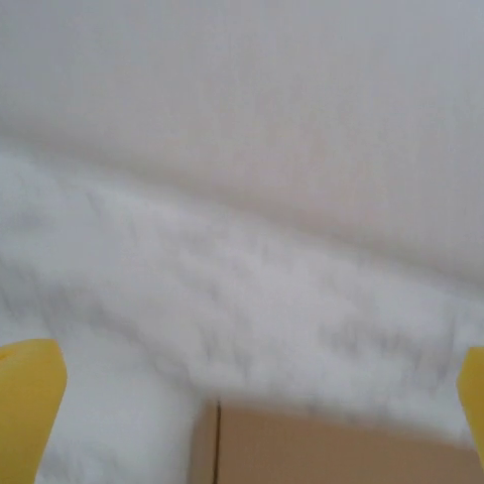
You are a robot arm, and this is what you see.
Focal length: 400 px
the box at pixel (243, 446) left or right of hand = left
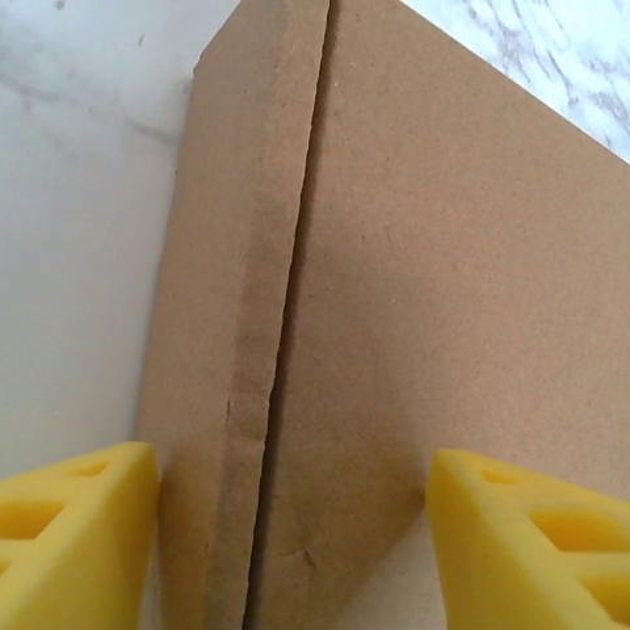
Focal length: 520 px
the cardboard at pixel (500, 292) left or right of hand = right
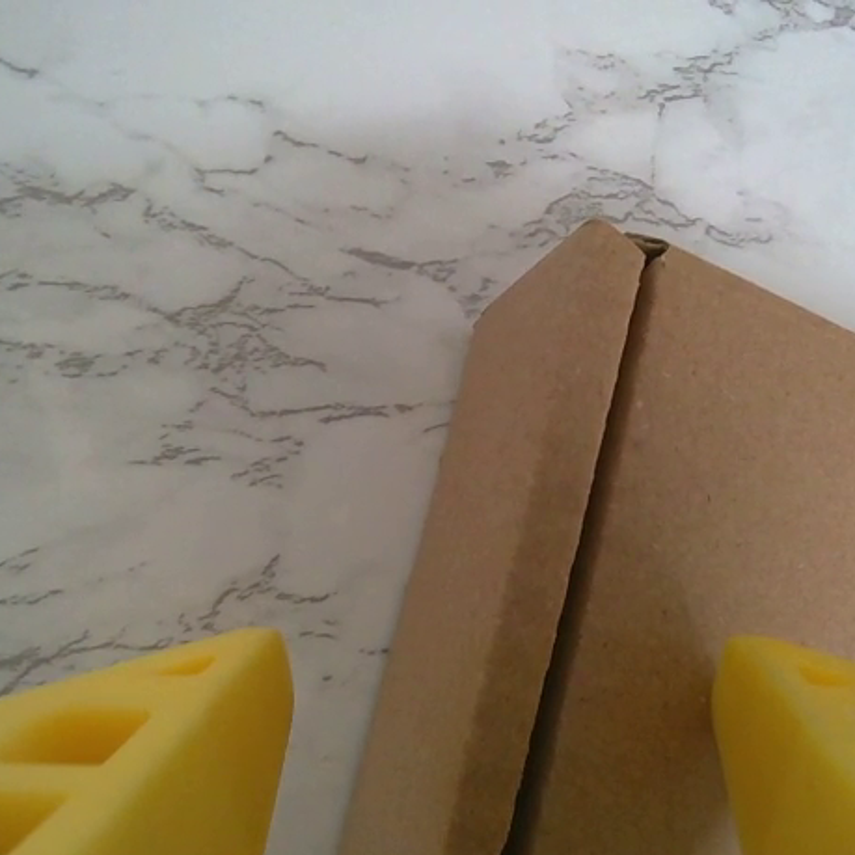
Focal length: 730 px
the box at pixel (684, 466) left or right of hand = right
